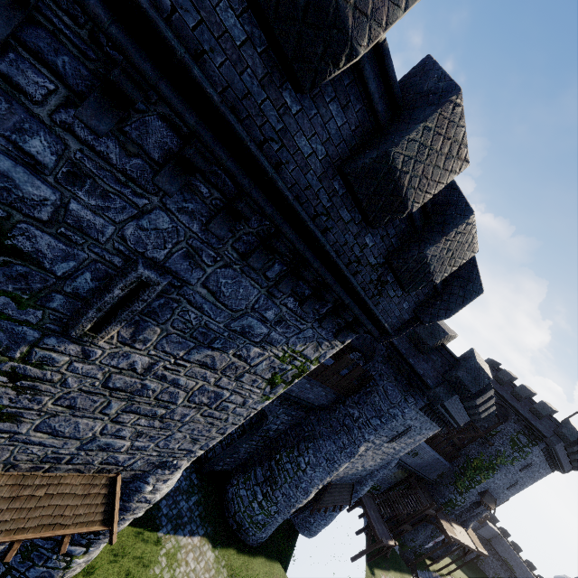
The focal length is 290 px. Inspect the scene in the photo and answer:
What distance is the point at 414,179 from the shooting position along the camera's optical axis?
14.7 feet

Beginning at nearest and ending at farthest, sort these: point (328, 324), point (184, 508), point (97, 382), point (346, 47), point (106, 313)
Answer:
point (346, 47), point (106, 313), point (97, 382), point (328, 324), point (184, 508)

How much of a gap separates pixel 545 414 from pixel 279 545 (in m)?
32.4

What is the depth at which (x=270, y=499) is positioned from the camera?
17.3 meters

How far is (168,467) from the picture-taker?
9305mm

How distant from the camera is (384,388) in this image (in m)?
17.5

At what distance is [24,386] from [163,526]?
525 inches

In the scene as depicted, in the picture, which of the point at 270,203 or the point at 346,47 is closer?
the point at 346,47

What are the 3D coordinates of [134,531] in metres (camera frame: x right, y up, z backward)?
(-7.01, -10.98, -13.09)

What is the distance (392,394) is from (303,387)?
5.54 meters

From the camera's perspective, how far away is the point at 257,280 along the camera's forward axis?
5.89 metres

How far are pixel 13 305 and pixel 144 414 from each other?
4.09m

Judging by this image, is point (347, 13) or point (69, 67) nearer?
point (347, 13)

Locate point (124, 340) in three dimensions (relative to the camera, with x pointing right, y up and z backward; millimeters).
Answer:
(-3170, -999, -5559)

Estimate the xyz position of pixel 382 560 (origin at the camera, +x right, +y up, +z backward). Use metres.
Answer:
(9.05, -26.28, -27.98)

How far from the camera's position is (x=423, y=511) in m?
29.1

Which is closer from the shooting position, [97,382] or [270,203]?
[270,203]

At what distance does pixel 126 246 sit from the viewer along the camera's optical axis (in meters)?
4.45

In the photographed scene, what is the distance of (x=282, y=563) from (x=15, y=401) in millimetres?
20876

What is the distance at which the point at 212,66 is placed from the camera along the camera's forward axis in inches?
122

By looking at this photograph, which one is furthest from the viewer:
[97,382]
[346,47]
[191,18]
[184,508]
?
[184,508]

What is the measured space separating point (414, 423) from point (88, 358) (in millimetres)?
18801

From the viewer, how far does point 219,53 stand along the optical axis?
3.06m
